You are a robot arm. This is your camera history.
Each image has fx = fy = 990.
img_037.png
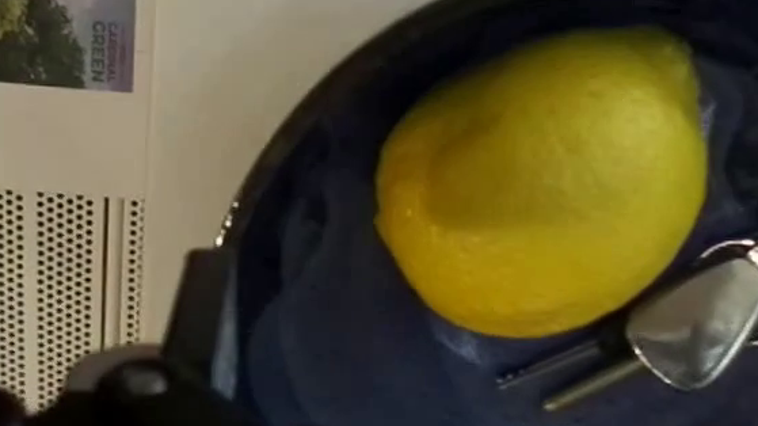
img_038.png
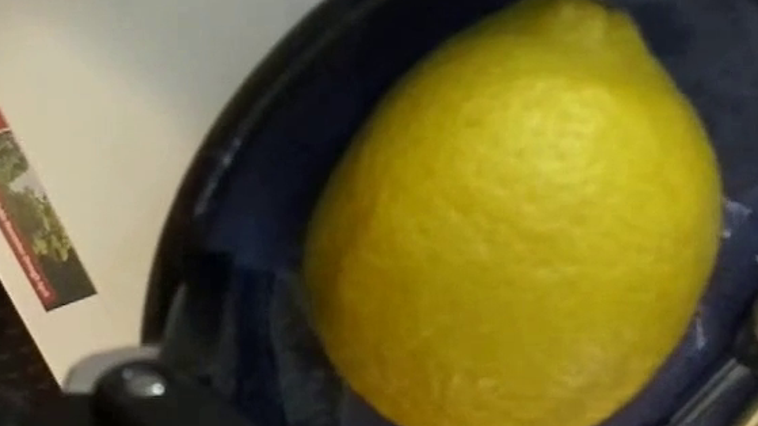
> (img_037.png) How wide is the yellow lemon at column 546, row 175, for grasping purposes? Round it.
About 0.07 m
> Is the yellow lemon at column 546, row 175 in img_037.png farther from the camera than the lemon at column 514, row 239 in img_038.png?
Yep
